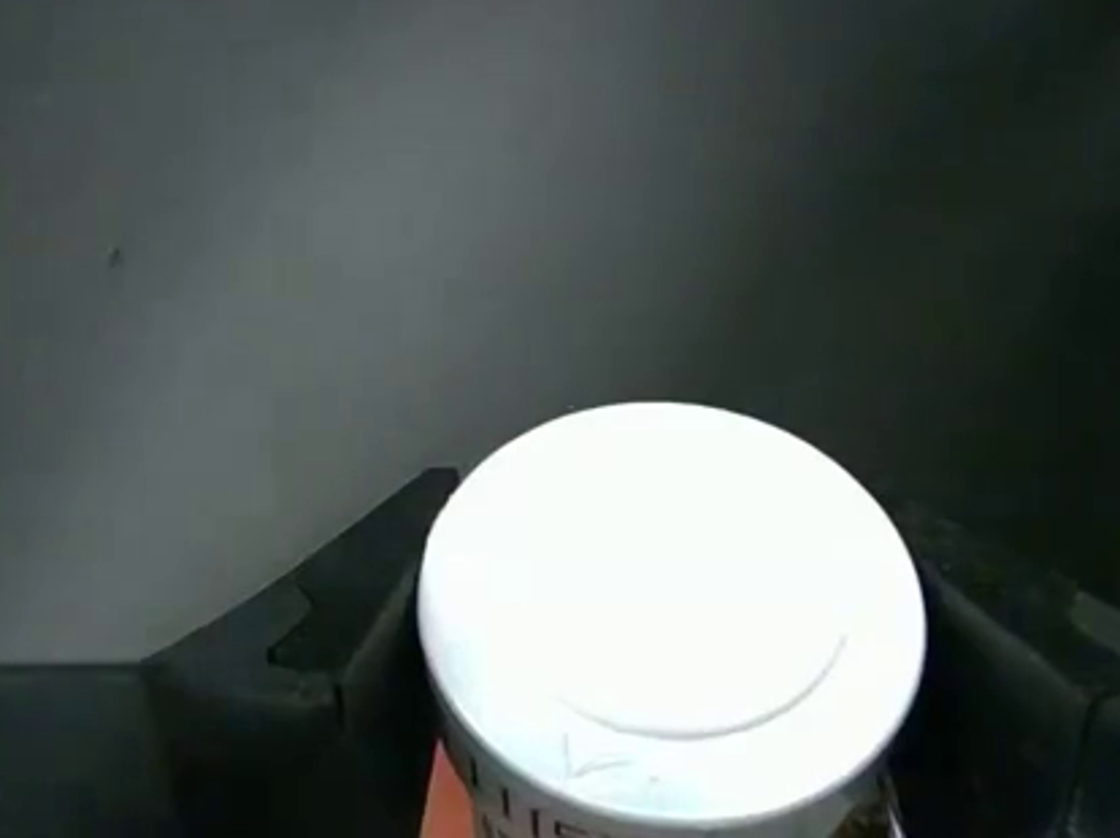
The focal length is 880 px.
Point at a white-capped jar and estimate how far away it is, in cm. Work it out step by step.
Location: (672, 614)
Opposite edges: (420, 621), (923, 621)
Apparent span = 923 - 420 = 503 px
True span ~ 4.4 cm
Depth = focal length * true span / apparent span = 880 * 4.4 / 503 = 7.7 cm
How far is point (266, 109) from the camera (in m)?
0.22
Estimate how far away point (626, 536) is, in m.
0.08
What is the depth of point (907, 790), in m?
0.08
